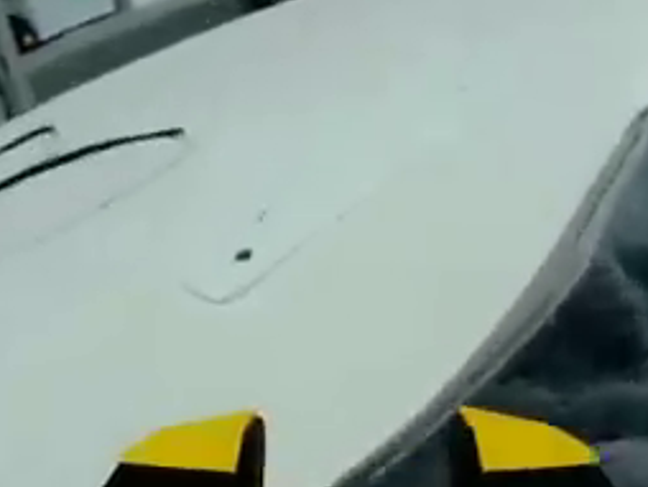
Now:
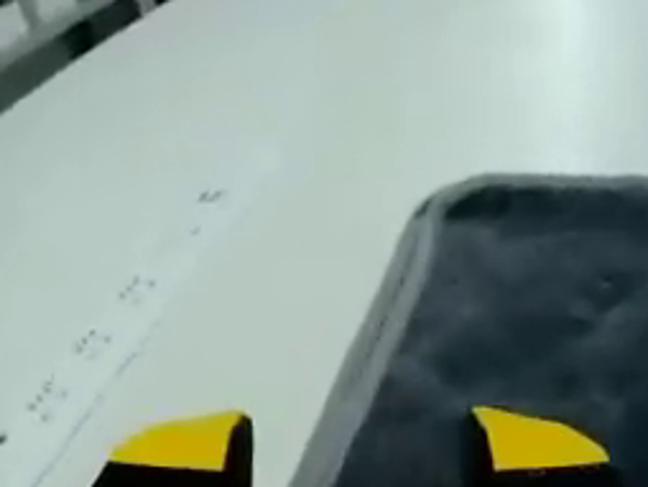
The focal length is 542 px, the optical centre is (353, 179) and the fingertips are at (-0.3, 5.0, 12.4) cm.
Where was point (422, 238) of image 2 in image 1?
[641, 136]
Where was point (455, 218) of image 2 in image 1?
out of view
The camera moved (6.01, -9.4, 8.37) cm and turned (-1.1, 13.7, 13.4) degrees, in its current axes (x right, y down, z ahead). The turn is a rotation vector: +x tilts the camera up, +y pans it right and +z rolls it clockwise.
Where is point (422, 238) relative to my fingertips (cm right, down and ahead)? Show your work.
Match in image 1: (641, 136)
Lens distortion: too large to triangulate
Estimated depth ≈ 25.0 cm
Right of the camera = (x − centre x) × depth ÷ focal length = (422 − 353) × 25.0 ÷ 542 = 3.2 cm
Down from the camera = (y − centre y) × depth ÷ focal length = (238 − 179) × 25.0 ÷ 542 = 2.7 cm
From the fingertips = (right, down, depth) − fingertips = (3.2, 2.7, 25.0) − (-0.3, 5.0, 12.4) = (3.5, -2.3, 12.6) cm
Between the fingers? no
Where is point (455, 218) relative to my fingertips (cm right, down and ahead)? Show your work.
Match in image 1: out of view, so can't triangulate
Estimated depth ≈ 25.4 cm
Right of the camera = (x − centre x) × depth ÷ focal length = (455 − 353) × 25.4 ÷ 542 = 4.8 cm
Down from the camera = (y − centre y) × depth ÷ focal length = (218 − 179) × 25.4 ÷ 542 = 1.8 cm
From the fingertips = (right, down, depth) − fingertips = (4.8, 1.8, 25.4) − (-0.3, 5.0, 12.4) = (5.1, -3.2, 13.0) cm
Between the fingers? no
